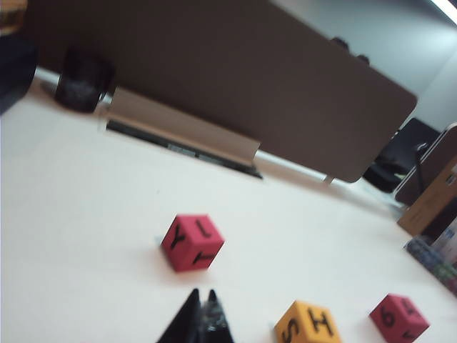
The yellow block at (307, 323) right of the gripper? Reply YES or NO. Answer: YES
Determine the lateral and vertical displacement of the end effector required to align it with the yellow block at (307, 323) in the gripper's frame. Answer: Right by 3.5 inches / down by 9.6 inches
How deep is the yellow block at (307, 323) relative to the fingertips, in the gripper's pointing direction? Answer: Roughly 6.8 inches
